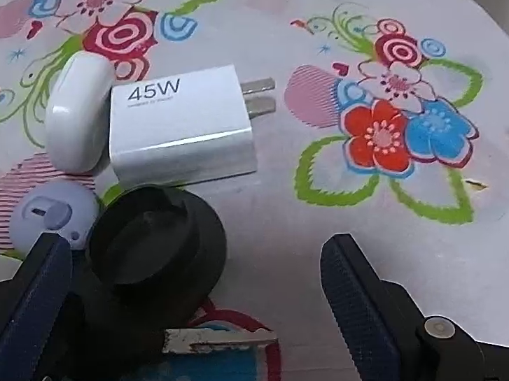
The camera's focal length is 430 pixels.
Ignore everything else; how wide is the white adapter at [184, 128]? (in cm) Reply in plain English.
=> Roughly 5.7 centimetres.
What's the distance from my viewpoint to the flower-patterned cloth at [414, 134]? (in cm) Reply in plain English.
=> Estimated at 17.5 centimetres.
Let me know the depth of the white adapter at [184, 128]. (in cm) Reply in plain English.
=> The camera is 16.6 centimetres from the white adapter at [184, 128].
